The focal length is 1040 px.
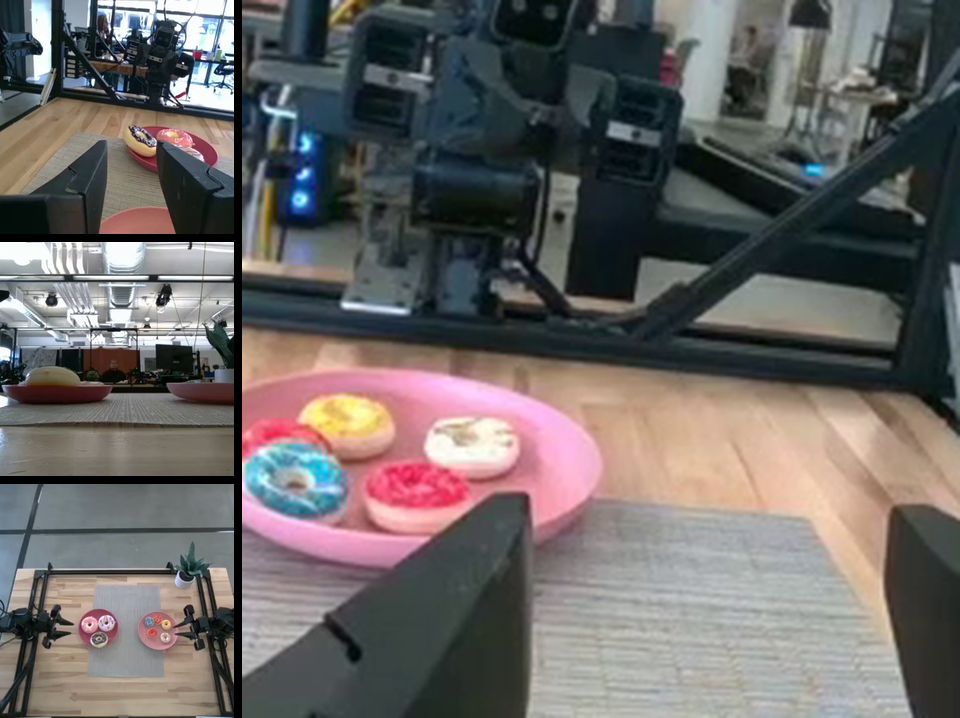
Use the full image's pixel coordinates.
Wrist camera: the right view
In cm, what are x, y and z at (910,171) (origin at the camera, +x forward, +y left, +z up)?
(81.2, -24.5, 14.9)

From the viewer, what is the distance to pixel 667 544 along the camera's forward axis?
535 mm

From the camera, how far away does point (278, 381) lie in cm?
55.7

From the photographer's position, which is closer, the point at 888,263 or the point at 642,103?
the point at 642,103

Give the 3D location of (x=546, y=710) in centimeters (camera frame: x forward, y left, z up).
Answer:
(40.0, 2.1, -13.6)

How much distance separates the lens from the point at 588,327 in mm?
786

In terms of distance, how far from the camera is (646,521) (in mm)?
553

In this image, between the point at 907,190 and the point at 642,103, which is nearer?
the point at 642,103

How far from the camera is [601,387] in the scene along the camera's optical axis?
72.4 centimetres

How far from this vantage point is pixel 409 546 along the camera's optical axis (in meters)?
0.45

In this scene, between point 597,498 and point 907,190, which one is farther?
point 907,190

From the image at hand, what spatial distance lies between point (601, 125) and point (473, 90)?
0.243ft

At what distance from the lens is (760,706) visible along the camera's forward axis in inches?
16.57

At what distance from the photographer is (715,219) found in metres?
0.86

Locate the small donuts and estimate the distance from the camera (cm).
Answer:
(419, 496), 49.1 cm

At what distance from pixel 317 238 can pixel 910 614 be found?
77.6cm

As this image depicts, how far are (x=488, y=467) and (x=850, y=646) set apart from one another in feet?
0.65

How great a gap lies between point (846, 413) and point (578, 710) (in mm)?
406
